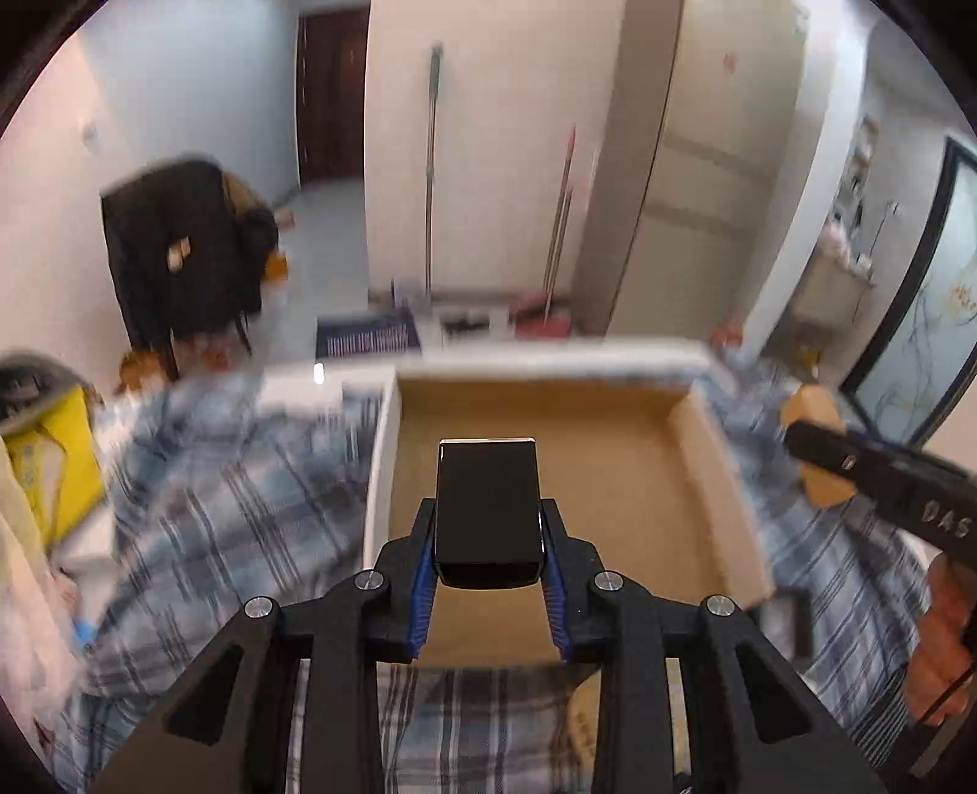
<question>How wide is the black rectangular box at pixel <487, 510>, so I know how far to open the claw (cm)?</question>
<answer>3.0 cm</answer>
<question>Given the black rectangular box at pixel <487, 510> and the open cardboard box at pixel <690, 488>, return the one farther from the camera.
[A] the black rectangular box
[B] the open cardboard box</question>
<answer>B</answer>
